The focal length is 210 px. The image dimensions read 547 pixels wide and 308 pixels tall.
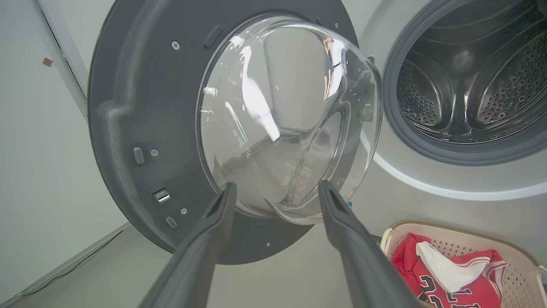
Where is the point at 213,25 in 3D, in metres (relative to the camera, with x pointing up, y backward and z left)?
(0.123, -0.201, 0.058)

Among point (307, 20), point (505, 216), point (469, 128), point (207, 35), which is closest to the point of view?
point (207, 35)

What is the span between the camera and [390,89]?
0.436 metres

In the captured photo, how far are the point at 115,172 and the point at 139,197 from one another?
0.104ft

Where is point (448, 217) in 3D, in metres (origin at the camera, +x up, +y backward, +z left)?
(-0.153, -0.473, -0.408)

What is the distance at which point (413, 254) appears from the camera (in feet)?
1.550

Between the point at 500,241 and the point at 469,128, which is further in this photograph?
the point at 469,128

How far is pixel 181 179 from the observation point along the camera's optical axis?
0.219 m

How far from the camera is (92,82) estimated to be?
15.7 centimetres

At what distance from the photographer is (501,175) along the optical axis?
392mm

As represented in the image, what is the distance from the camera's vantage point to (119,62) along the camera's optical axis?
0.535 feet

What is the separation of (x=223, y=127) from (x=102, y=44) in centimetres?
12.0

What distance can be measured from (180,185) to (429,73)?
30.46 inches

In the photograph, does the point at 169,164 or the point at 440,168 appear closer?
the point at 169,164

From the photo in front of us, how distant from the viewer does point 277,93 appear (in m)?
0.224

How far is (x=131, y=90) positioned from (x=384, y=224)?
657 mm

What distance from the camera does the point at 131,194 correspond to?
19.1cm

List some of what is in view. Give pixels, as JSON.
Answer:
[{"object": "white wall", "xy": [38, 149]}]
